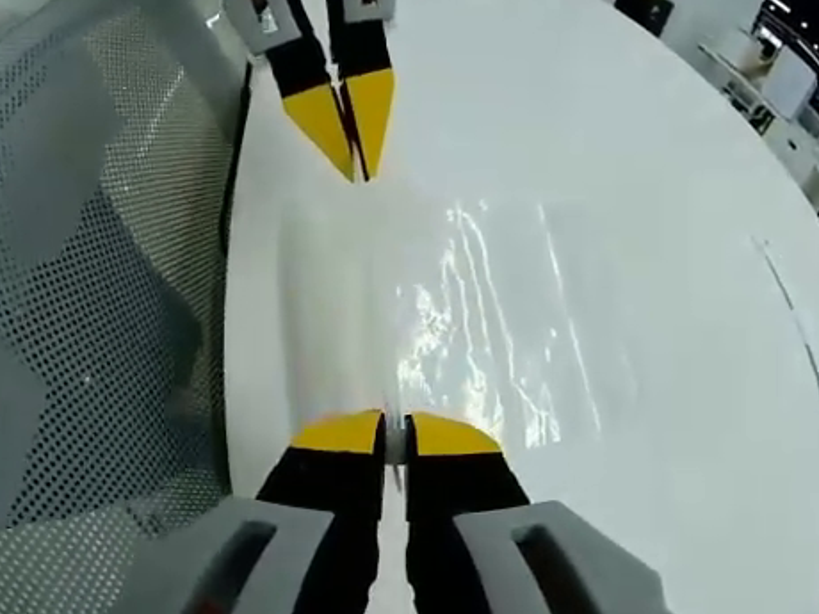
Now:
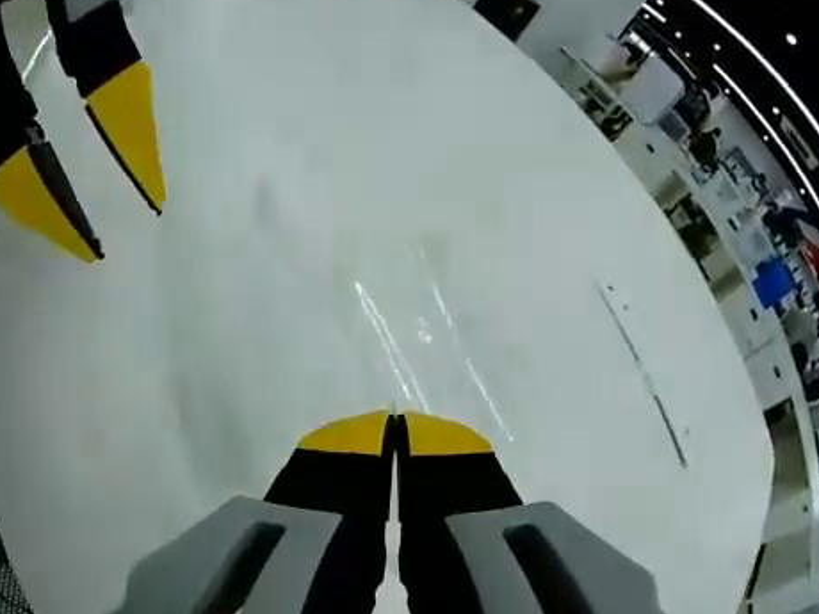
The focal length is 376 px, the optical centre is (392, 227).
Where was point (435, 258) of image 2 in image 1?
[634, 191]
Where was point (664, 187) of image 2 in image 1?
[809, 184]
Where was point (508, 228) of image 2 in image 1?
[683, 180]
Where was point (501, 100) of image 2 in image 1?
[659, 85]
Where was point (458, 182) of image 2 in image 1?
[640, 141]
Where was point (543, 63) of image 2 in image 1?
[685, 62]
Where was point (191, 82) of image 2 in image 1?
[414, 52]
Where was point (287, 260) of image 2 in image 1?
[528, 175]
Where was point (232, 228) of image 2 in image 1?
[482, 149]
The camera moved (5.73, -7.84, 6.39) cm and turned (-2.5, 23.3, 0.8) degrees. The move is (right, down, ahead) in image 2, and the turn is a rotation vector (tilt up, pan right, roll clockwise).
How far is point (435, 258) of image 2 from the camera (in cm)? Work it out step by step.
In image 1: (634, 191)
Lens distortion: too large to triangulate
Estimated depth ≈ 30.8 cm
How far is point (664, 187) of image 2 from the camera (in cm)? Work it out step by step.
In image 1: (809, 184)
Lens distortion: too large to triangulate
Estimated depth ≈ 183.5 cm
